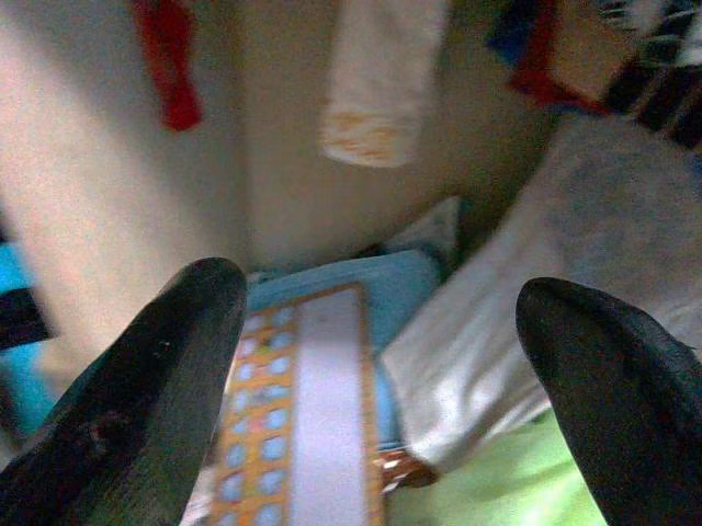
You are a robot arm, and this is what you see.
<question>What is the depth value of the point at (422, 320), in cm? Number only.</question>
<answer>57.2</answer>
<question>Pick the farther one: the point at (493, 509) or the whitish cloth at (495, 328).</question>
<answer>whitish cloth at (495, 328)</answer>
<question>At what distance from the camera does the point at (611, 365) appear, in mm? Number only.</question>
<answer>70</answer>
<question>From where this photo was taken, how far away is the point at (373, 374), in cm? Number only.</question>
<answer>57.1</answer>
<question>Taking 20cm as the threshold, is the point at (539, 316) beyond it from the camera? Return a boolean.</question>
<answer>false</answer>
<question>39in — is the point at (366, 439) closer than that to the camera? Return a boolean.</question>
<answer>true</answer>
